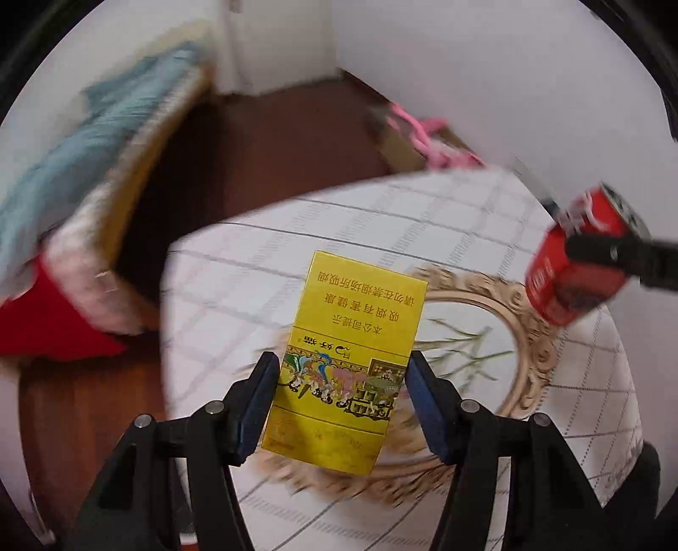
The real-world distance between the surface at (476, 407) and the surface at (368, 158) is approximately 1204 mm.
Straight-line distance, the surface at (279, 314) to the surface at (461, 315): 190 mm.
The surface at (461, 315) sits 251 mm from the camera.
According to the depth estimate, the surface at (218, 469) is 47 mm from the camera.
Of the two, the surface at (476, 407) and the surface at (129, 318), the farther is the surface at (129, 318).
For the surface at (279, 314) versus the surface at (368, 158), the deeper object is the surface at (368, 158).
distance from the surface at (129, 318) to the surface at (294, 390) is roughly 676 mm
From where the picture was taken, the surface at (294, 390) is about 105 mm away.
